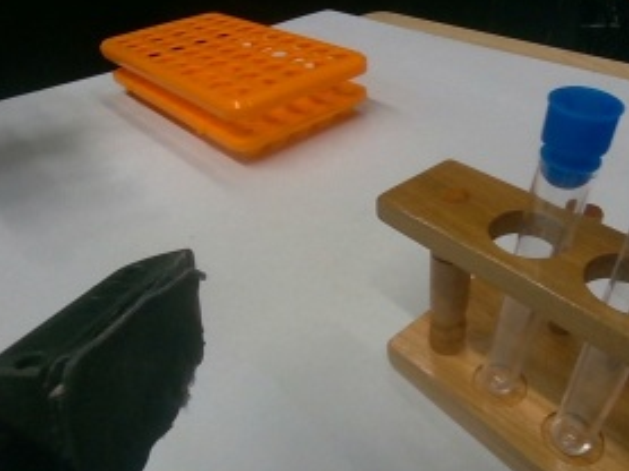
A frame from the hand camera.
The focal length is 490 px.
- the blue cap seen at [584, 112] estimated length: 22 millimetres
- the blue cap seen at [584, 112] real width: 14 millimetres
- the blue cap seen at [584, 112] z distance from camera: 105 millimetres
